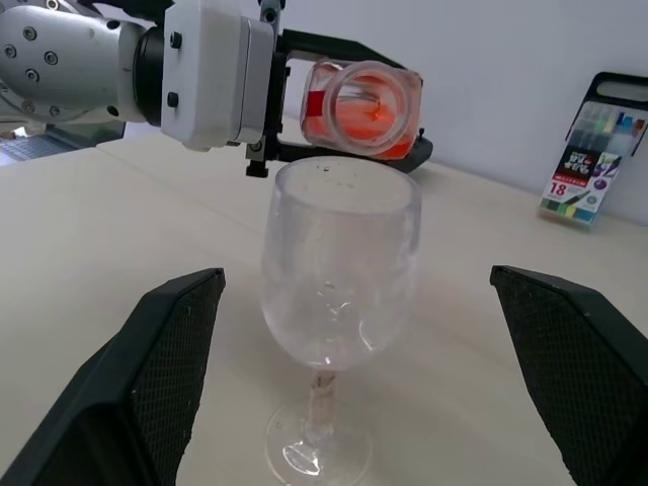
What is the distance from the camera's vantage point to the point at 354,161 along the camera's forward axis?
7.29 inches

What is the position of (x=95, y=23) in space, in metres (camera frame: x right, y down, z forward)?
(-0.107, -0.104, 0.186)

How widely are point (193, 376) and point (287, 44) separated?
0.15 metres

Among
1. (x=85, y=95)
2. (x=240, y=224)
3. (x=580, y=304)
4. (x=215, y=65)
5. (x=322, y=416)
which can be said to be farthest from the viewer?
(x=240, y=224)

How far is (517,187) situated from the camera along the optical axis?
25.30 inches

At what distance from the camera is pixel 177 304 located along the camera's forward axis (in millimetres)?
75

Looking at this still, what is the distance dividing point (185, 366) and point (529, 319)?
2.87 inches

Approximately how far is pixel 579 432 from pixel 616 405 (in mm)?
11

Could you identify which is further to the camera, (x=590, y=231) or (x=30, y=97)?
(x=590, y=231)

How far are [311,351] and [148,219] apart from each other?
1.161ft

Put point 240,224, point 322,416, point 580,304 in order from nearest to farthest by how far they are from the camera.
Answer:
point 580,304 → point 322,416 → point 240,224

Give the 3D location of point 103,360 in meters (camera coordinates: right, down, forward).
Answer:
(-0.034, 0.019, 0.062)

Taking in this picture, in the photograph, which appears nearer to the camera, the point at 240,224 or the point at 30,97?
the point at 30,97

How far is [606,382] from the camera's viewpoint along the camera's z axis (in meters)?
0.06

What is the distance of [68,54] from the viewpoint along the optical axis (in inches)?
7.36

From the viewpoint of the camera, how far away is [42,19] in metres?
0.18

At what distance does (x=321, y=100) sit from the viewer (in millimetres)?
176

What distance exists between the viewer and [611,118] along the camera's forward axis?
516mm

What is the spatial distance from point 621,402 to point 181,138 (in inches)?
6.58

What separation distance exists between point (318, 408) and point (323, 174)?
0.15 meters

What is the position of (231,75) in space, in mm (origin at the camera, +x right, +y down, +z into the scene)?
(-37, -68, 162)

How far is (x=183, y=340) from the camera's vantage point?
75 mm

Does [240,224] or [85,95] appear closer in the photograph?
[85,95]
